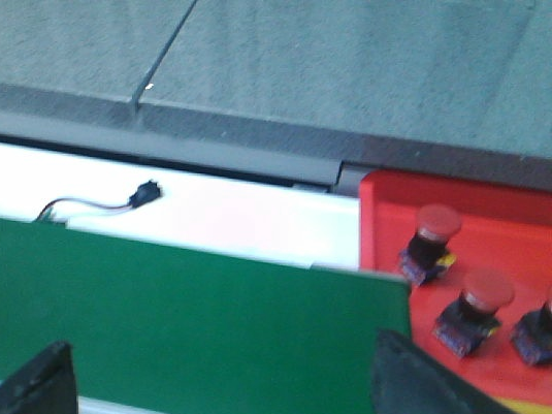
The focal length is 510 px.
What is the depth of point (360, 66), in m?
0.587
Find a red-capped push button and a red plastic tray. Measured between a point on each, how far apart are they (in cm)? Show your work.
Red-capped push button: at (488, 291), depth ≈ 38.6 cm
Red plastic tray: at (505, 234), depth ≈ 53.2 cm
Gap in the image plane ≈ 10.3 cm
Depth gap = 53.2 − 38.6 = 14.6 cm
Distance = √(gap in the image plane² + depth gap²) = √(10.3² + 14.6²) = 17.9 cm
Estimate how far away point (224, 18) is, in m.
0.666
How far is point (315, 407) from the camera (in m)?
0.330
